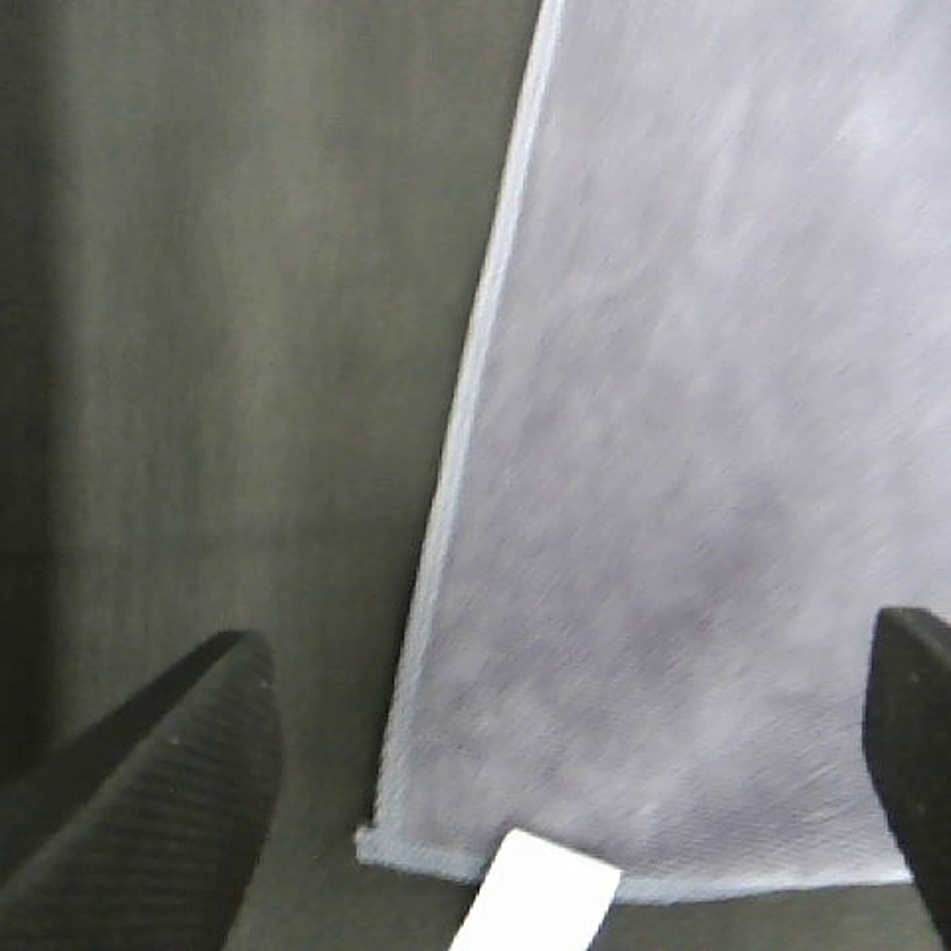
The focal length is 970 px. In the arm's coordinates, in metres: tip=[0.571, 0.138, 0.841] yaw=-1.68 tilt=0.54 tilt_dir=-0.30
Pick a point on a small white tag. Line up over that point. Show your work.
Small white tag: at (547, 896)
Spot straight below the gripper: (499, 644)
Error right in the picture ≈ 0.012 m
Error up in the picture ≈ -0.054 m
Picture right, in the arm's axes = (cos(yaw), sin(yaw)) = (cos(-1.68), sin(-1.68)) = (-0.109, -0.994)
Picture up, in the arm's axes = (-sin(yaw), cos(yaw)) = (0.994, -0.109)
Move = error right × picture right + error up × picture up = 0.012 × (-0.109, -0.994) + (-0.054) × (0.994, -0.109) = (-0.055, -0.006) m
New position = tip + move = (0.571, 0.138) + (-0.055, -0.006) = (0.516, 0.132) m
Distance to move = √((-0.055)² + (-0.006)²) = 0.055 m
Lined up already (within 0.02 m)? 0.055 ≥ 0.02, so no
